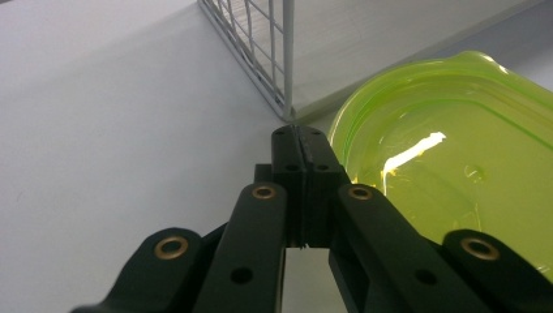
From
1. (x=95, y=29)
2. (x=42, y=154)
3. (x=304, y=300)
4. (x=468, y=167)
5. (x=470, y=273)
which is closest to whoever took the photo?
(x=470, y=273)

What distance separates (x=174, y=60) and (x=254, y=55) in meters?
0.065

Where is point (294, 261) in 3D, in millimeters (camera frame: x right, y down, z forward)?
(9, 53, 142)

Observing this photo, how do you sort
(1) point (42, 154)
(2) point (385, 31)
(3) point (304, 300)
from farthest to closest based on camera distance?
(2) point (385, 31), (1) point (42, 154), (3) point (304, 300)

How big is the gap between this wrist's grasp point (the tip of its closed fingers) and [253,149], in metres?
0.067

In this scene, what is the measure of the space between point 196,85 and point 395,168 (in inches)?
5.61

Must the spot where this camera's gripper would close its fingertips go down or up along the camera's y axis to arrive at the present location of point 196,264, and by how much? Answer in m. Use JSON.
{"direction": "down", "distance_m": 0.020}

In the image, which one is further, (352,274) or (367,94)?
(367,94)

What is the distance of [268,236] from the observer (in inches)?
2.44

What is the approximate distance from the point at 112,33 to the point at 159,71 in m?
0.065

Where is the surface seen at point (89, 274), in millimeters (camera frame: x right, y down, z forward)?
(-95, 60, 142)

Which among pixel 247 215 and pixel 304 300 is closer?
pixel 247 215

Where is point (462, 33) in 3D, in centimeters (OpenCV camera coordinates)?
(13.2, -8.8, 20.0)

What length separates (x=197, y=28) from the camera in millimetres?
228

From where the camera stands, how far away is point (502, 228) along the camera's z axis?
0.458 feet

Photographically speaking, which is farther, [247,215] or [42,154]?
[42,154]

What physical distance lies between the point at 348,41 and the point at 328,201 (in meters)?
0.150

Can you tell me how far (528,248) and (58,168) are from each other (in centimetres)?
25.9

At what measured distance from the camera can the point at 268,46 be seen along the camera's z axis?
197 mm

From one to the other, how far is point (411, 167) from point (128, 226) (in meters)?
0.159

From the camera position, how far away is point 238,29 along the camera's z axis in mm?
208

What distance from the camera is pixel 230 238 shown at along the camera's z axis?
0.062m

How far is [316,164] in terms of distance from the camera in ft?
0.290

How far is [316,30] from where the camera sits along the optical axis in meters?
0.203

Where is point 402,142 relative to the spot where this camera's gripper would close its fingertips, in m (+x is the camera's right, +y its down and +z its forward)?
(0.060, -0.010, 0.045)

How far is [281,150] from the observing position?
0.327 ft

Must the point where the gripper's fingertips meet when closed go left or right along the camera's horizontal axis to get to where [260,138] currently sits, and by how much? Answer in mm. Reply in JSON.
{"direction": "left", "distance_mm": 20}
